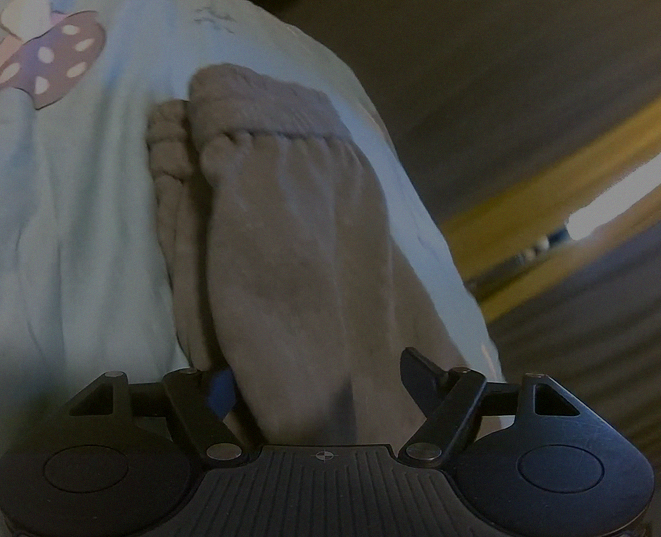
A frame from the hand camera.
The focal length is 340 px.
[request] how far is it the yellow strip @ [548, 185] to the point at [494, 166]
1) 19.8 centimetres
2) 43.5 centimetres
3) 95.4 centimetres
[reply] 1
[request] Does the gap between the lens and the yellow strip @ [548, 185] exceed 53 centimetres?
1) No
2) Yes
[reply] 2
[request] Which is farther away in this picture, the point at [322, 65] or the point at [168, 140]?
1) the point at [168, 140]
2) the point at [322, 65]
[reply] 2
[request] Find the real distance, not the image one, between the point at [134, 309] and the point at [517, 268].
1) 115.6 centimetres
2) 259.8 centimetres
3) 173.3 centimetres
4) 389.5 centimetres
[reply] 1
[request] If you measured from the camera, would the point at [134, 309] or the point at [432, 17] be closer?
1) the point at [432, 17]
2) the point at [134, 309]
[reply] 2
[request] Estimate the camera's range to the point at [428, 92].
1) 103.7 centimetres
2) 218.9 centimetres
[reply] 1
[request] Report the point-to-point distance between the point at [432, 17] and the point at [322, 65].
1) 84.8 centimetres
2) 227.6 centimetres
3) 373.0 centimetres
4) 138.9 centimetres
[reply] 1
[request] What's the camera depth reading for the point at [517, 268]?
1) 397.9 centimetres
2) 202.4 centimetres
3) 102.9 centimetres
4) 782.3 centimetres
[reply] 3
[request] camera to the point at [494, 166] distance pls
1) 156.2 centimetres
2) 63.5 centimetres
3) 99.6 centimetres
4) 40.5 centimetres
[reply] 3
